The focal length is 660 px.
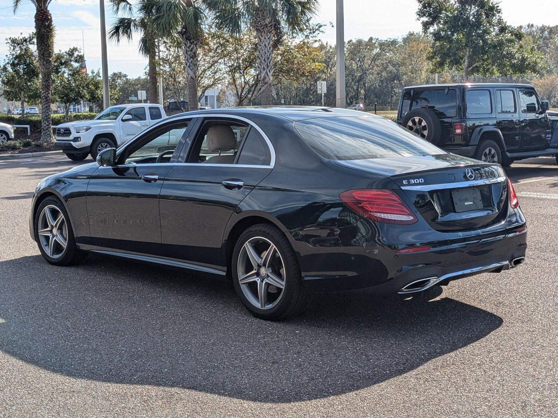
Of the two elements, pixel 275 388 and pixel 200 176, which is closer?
pixel 275 388

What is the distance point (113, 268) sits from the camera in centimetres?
670

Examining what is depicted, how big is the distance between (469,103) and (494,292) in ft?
26.4

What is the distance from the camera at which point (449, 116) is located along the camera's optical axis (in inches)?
508

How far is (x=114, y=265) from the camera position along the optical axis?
6.83 metres

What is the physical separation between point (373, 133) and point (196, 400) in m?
2.72

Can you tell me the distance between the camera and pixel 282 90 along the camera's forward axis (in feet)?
237

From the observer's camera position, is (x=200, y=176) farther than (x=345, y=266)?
Yes

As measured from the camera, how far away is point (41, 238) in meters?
6.86

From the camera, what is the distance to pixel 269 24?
78.5 ft

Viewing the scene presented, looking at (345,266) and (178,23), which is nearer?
(345,266)

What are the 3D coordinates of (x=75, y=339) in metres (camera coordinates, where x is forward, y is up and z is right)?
(4.50, -0.90, -1.40)

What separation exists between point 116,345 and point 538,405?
103 inches

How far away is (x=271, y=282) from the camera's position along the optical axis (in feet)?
15.6

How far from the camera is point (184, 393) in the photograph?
360 cm

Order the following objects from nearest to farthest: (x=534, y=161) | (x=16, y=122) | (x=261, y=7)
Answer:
(x=534, y=161)
(x=261, y=7)
(x=16, y=122)

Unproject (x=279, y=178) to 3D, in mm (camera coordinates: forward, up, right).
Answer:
(4742, 219, 3)

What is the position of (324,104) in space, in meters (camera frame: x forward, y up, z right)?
(54.20, 8.63, 3.73)

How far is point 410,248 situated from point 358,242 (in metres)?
0.33

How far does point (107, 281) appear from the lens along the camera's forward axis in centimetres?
615

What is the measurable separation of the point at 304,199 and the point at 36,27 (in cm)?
2653

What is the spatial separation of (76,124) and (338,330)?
1812cm

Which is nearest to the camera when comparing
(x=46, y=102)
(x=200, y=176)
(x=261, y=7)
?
(x=200, y=176)
